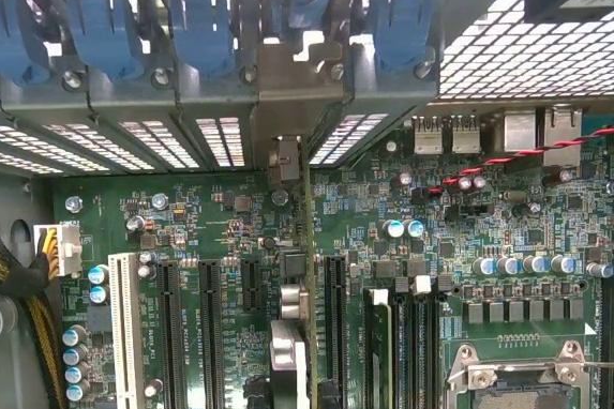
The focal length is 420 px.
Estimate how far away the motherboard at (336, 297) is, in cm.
21.3
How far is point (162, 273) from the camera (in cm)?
20.3
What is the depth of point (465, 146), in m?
0.193
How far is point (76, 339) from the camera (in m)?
0.201
